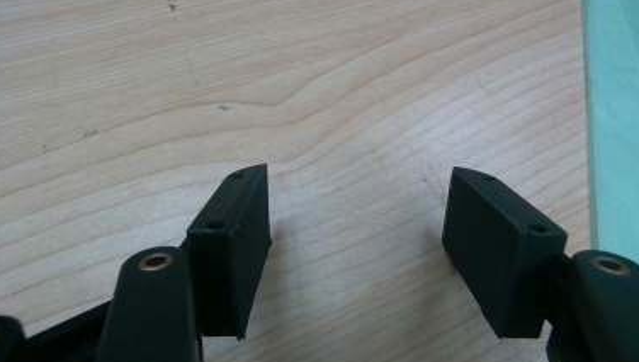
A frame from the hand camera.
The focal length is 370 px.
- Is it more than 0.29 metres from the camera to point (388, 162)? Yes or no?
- No
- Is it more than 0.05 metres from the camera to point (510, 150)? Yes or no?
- Yes
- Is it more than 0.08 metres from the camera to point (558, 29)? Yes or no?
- Yes
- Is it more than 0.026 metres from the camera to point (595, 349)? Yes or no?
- Yes
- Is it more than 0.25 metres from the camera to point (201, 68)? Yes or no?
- No
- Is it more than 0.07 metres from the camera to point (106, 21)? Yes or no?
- Yes
